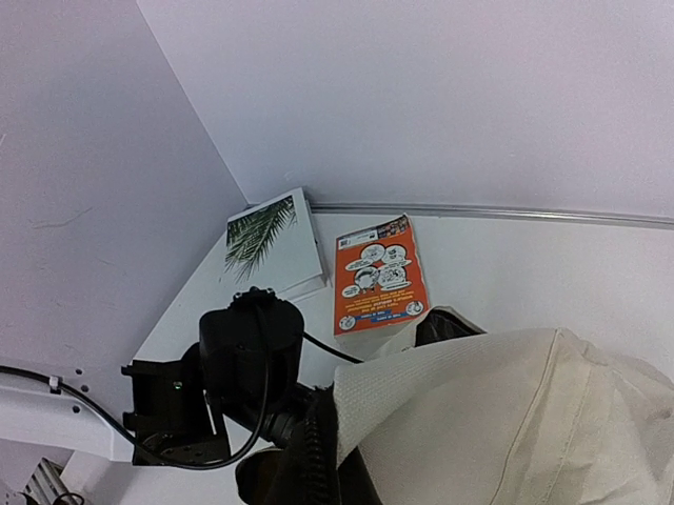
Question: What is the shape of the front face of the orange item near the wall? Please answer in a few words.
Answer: It is rectangular.

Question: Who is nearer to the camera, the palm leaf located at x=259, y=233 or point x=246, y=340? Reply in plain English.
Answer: It looks like point x=246, y=340 is nearer.

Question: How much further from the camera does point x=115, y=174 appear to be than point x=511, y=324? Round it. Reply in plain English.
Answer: 0.17 m, approximately.

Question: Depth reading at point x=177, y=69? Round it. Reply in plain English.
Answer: Its depth is about 0.66 m.

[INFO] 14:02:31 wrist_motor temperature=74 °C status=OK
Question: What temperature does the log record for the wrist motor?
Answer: The log records a wrist motor temperature of 74 °C.

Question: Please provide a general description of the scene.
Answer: The photo shows a white surface in a corner between pale walls, on which lie a white item bearing a picture of green fronds and an orange book with cartoon drawings. Black mechanical parts with a cable occupy the lower left. A large piece of cream cloth covers much of the lower right.

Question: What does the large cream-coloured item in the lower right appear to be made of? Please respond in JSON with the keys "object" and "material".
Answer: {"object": "large cream-coloured item", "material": "fabric"}

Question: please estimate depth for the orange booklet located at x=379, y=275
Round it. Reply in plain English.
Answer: Around 0.52 m.

